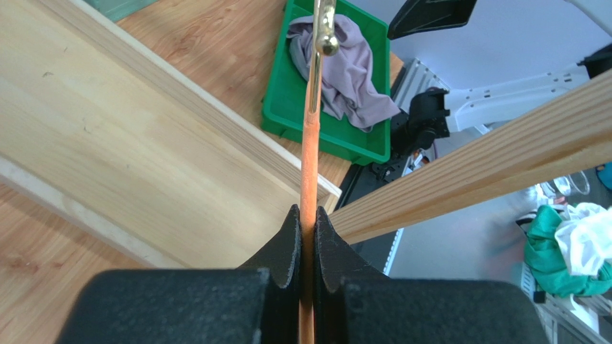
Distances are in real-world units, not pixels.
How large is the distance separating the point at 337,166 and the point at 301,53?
0.746ft

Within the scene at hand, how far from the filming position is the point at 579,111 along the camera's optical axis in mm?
149

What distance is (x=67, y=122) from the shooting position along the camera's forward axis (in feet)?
1.324

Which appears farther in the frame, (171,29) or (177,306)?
(171,29)

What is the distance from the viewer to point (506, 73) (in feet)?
2.525

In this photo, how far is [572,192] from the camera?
2.643 feet

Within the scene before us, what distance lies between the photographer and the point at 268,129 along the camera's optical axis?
52.7 centimetres

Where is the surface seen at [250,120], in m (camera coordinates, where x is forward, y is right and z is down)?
(0.537, -0.103, -0.094)

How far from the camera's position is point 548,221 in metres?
0.694

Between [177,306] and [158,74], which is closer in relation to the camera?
[177,306]

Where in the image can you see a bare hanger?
(310,172)

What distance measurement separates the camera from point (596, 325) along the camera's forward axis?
768 millimetres

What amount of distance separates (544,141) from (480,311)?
16.5 cm

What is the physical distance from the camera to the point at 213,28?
57.1 centimetres

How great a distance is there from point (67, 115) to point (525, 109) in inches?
25.89

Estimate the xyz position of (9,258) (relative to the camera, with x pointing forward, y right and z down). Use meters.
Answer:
(0.337, -0.330, 0.092)

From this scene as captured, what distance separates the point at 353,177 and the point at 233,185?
0.235 metres

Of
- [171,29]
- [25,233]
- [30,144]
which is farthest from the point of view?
[171,29]
